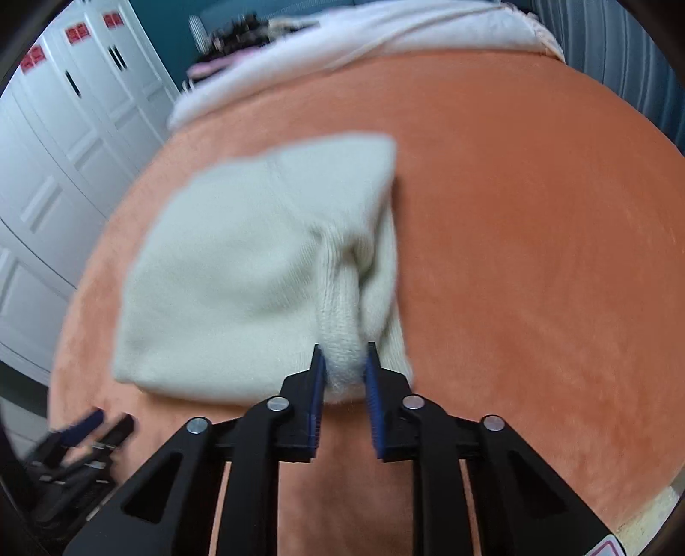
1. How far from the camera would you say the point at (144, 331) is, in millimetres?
The point at (144, 331) sits about 153 mm away.
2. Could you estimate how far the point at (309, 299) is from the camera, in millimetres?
Around 142 mm.
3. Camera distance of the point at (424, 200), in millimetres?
I'd say 214 mm.
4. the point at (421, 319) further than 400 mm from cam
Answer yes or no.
No.
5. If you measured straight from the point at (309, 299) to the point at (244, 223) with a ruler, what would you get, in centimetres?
7.2 cm
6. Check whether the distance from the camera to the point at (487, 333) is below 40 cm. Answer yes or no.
Yes.
